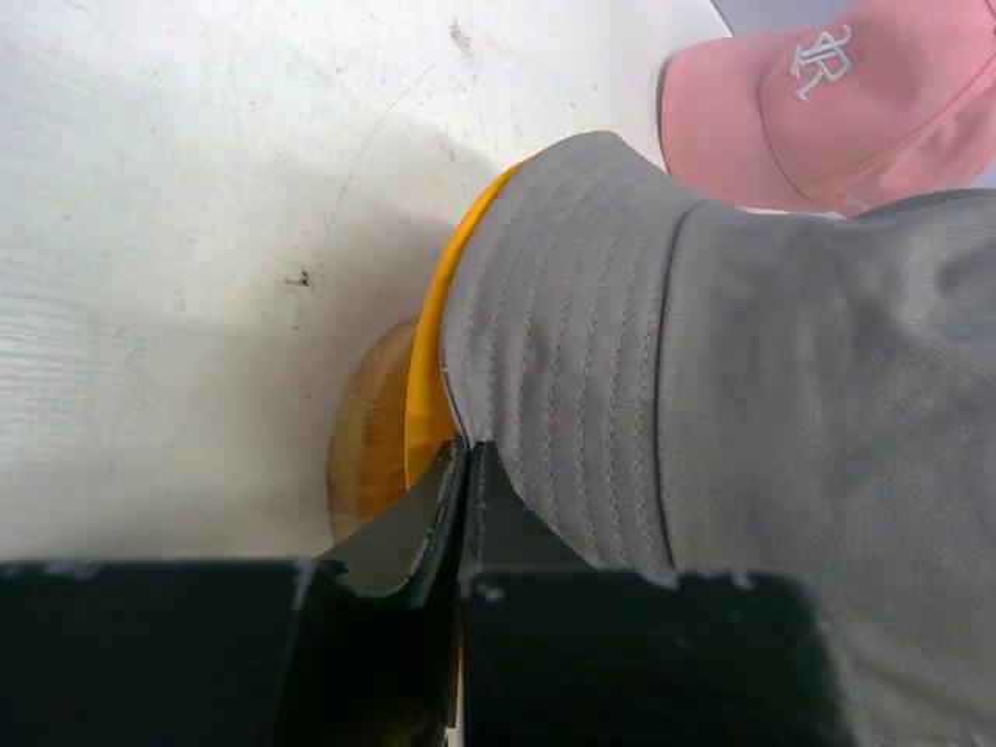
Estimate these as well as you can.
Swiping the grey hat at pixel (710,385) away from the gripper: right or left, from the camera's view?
Right
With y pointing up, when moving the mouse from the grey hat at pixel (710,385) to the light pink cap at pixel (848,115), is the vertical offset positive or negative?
Positive
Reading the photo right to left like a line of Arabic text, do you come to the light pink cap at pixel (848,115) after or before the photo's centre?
Before
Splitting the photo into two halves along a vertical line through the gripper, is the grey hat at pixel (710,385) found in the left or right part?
Right
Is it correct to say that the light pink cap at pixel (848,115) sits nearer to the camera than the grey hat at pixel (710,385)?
No
